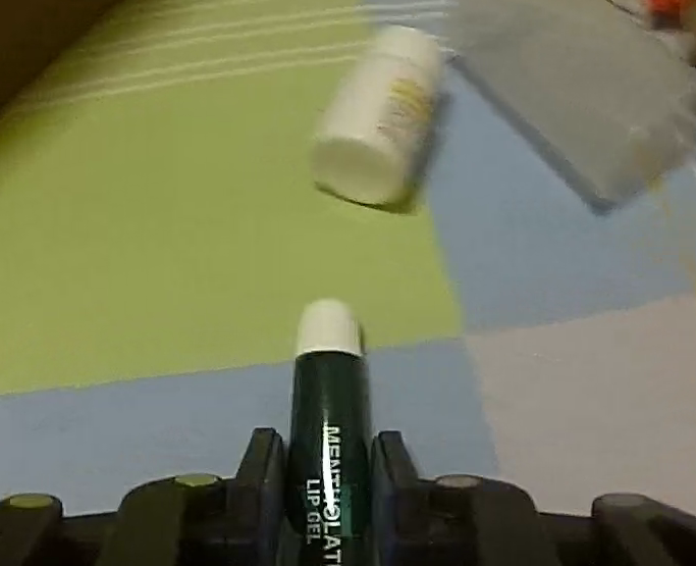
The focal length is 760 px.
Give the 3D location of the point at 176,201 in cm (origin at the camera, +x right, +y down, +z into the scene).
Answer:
(-4.7, -2.3, 20.6)

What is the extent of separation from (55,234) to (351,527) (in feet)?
0.40

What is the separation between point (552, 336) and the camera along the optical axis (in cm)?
18.7

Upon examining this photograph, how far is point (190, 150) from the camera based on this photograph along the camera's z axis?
0.21 m

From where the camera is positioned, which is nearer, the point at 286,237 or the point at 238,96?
the point at 286,237

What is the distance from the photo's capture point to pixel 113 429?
174mm

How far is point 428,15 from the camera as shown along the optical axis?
244 mm

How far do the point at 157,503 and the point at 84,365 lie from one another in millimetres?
96

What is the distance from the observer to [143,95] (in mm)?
225

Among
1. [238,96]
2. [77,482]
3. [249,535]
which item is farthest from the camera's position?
[238,96]

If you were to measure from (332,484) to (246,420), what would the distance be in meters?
0.04

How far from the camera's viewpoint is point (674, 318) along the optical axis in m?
0.19

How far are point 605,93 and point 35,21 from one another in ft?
0.56

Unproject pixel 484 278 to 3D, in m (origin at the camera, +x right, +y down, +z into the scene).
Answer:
(0.035, -0.001, 0.195)

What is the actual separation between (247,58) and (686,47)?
5.40 inches

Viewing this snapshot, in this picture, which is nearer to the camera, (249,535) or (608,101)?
(249,535)

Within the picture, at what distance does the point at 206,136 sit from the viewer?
217mm

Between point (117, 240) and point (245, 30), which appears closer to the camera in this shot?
point (117, 240)

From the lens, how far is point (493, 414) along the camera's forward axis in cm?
17.7

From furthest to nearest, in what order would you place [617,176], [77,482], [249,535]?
[617,176] → [77,482] → [249,535]

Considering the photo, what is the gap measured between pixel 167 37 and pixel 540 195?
5.12 inches

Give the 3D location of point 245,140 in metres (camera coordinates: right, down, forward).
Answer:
(-0.030, -0.041, 0.217)

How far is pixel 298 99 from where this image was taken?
0.22m
